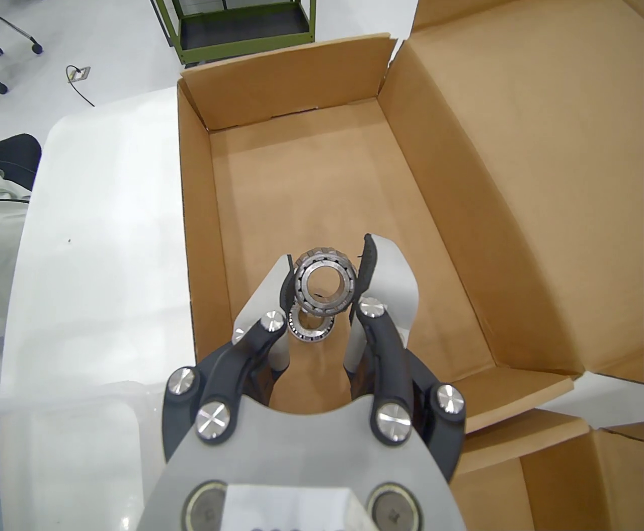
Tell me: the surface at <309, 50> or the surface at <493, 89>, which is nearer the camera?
surface at <493, 89>
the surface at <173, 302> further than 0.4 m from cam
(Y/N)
N.
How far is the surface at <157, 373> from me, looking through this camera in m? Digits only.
0.191
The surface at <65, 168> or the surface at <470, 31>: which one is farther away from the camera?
surface at <65, 168>
